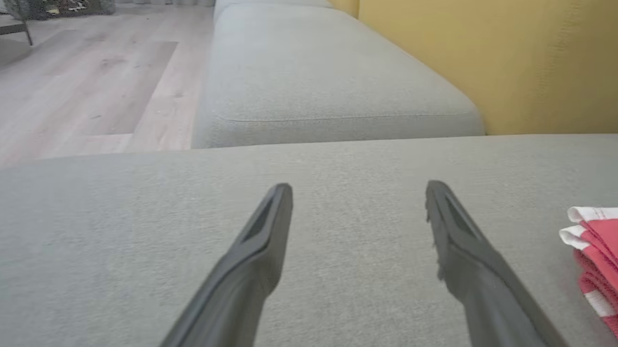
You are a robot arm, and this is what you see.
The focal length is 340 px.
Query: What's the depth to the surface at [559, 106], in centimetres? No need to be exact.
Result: 60 centimetres.
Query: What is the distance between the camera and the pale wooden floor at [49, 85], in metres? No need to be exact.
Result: 1.56 metres.
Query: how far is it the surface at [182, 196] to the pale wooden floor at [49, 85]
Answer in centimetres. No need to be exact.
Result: 161 centimetres.
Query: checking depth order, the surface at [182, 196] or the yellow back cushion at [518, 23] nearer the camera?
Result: The surface at [182, 196].
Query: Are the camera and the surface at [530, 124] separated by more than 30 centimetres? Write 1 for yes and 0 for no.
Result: 1
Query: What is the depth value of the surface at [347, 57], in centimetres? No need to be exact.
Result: 79 centimetres.
